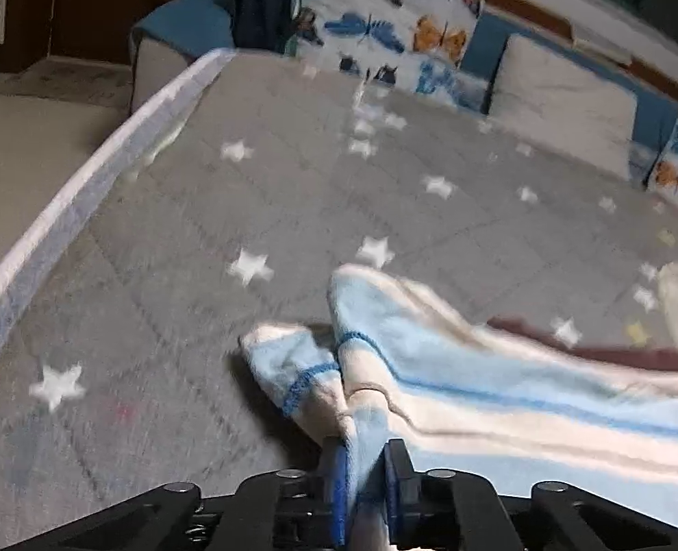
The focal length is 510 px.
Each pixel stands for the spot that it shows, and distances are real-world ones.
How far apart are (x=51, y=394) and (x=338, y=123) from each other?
1.136 ft

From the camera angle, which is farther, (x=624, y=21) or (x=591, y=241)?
(x=624, y=21)

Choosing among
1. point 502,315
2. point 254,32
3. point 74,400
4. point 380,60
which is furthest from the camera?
point 380,60

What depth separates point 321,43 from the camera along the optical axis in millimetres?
1509

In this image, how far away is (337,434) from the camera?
0.551 feet

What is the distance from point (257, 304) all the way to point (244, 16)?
1.15m

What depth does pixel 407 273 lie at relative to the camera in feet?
0.97

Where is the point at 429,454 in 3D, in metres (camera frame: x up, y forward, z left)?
(-0.061, 0.168, -0.031)

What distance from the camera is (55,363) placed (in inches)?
7.21

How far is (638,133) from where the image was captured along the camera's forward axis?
1.83 meters

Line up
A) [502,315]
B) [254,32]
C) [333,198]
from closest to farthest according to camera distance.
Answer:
[502,315] → [333,198] → [254,32]

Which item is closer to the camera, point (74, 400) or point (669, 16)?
point (74, 400)

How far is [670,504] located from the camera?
0.17 metres

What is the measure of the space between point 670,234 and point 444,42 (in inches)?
51.45

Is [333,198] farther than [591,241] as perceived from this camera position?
No

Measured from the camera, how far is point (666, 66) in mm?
2252

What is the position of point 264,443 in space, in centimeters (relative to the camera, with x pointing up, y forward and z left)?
(-6.2, 18.5, 2.9)

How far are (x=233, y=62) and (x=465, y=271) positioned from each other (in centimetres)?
35.7

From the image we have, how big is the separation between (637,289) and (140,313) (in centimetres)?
37.7

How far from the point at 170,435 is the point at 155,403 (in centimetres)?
1.5

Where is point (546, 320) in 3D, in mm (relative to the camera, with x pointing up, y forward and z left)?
(-26, 302, -129)

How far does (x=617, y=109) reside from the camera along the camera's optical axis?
1694 millimetres

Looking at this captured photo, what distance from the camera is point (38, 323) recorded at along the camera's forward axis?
196 mm
